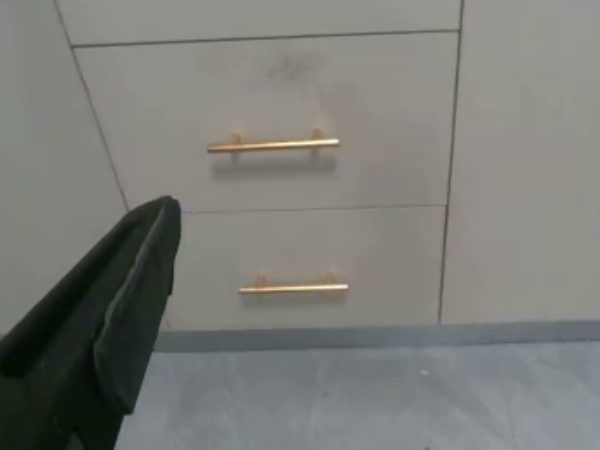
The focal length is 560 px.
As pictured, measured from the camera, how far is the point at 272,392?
0.860 metres

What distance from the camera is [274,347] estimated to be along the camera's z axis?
0.920 m

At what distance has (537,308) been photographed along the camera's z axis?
86.3 centimetres

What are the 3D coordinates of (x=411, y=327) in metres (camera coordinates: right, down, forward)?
(0.184, 0.167, 0.903)

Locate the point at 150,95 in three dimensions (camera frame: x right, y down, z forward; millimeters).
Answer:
(-166, -146, 649)

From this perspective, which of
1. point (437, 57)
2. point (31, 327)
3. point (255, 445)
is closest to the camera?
point (31, 327)

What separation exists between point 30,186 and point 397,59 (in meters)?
0.488

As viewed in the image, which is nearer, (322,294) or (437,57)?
(437,57)

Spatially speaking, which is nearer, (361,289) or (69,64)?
(69,64)

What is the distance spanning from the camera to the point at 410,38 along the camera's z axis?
0.594 m

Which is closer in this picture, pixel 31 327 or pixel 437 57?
pixel 31 327

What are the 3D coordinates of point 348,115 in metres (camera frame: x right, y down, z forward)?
(0.058, -0.128, 0.656)

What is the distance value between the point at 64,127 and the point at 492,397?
683 millimetres

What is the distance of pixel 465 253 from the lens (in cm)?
79.1

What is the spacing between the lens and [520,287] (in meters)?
0.835

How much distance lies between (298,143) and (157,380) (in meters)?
0.472

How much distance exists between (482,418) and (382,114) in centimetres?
46.6

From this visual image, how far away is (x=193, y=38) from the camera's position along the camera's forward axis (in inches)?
23.76

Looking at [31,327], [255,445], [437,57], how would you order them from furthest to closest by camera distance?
1. [255,445]
2. [437,57]
3. [31,327]

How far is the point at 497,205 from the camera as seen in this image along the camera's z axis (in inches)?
28.87

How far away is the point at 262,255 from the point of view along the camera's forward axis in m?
0.808

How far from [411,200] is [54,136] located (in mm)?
444

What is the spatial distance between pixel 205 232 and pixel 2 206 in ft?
0.864
